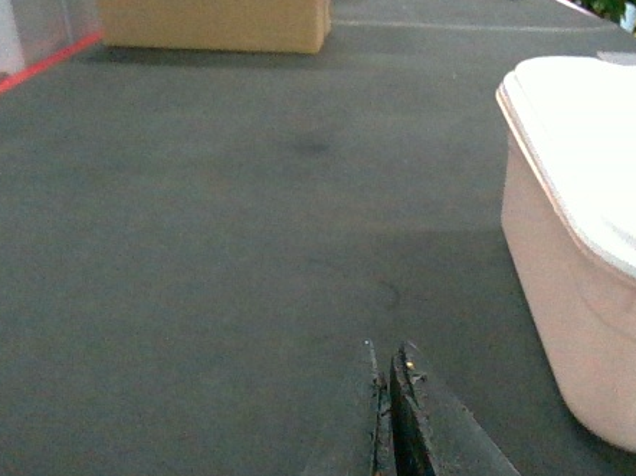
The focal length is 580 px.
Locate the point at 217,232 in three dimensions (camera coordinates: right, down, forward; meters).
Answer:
(-0.097, -0.006, 0.572)

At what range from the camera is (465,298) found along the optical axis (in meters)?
0.475

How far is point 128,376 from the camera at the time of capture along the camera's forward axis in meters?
0.407

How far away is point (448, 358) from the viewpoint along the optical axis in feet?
1.365

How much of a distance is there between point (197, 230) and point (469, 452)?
0.523m

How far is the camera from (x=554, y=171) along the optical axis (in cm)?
32.9

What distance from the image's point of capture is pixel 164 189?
0.659 m

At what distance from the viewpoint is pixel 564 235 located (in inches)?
13.39

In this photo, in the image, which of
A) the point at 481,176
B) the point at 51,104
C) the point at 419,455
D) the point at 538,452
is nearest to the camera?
the point at 419,455

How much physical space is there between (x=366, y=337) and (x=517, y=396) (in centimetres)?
11.4

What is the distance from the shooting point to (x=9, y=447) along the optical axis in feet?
1.185

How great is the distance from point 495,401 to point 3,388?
0.331 metres

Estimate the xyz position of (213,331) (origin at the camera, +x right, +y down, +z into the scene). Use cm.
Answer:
(-7.9, 7.1, 44.5)

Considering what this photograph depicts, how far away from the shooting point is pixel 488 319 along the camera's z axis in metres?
0.452

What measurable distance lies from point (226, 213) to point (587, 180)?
387 mm

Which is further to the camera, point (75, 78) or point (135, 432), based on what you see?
point (75, 78)

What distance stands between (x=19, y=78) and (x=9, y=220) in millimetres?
559

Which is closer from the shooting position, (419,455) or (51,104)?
(419,455)

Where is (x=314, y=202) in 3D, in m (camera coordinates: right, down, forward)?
(-0.003, -0.039, 0.628)

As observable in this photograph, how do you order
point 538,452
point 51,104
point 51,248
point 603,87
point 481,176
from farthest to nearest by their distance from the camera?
point 51,104
point 481,176
point 51,248
point 603,87
point 538,452

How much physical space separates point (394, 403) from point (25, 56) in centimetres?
122.9

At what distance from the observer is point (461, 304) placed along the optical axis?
46.9 centimetres

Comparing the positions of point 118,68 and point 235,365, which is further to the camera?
point 118,68
